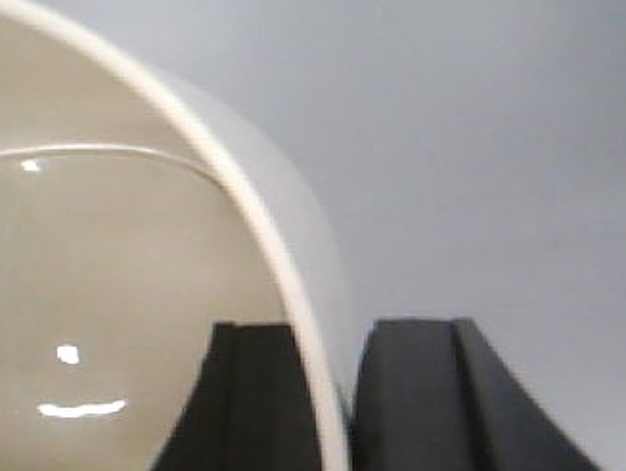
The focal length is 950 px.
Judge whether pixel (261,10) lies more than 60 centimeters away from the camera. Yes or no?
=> Yes
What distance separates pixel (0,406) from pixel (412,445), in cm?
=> 11.5 centimeters
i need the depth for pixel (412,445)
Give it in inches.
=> 3.7 inches
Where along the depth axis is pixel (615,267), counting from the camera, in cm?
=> 125.9 centimeters
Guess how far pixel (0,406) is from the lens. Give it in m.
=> 0.187 meters
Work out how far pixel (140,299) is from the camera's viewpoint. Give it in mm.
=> 184 millimeters
